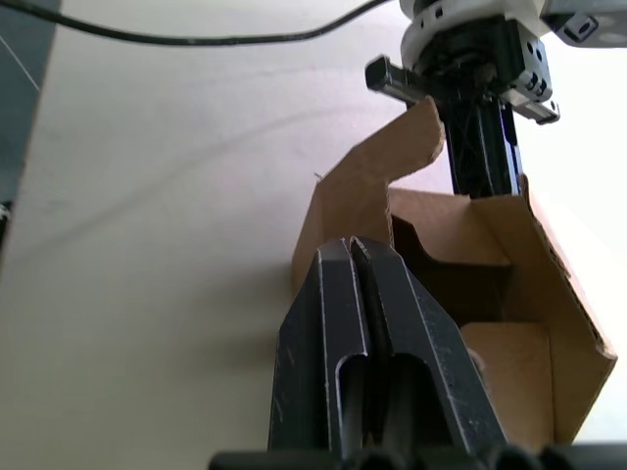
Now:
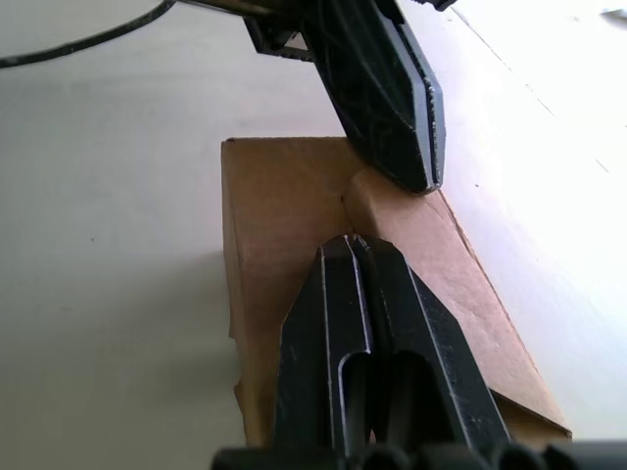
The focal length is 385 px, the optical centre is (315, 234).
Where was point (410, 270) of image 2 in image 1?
on the gripper
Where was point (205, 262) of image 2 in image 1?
[270, 283]
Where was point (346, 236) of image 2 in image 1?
on the gripper
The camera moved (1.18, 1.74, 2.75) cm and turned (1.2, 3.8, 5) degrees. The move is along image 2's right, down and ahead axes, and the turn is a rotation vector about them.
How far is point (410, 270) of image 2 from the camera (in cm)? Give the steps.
Match in image 1: it moves with the camera, so can't triangulate
Depth: about 8.4 cm
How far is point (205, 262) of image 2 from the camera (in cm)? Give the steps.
Match in image 1: (270, 283)
Lens distortion: small
Corrected for the turn = (270, 283) rotated by (-1.2, -3.8, -5) degrees = (249, 297)
Disparity in x = 249 - 205 = 44 px
Pixels from centre = 249 - 315 = -66 px
Depth = (focal length * move right - pixels from centre * move ahead) / disparity = (385 * 1.18 - (-66) * 2.75) / 44 = (454.3 - (-181.5)) / 44 = 635.8 / 44 = 14.4 cm
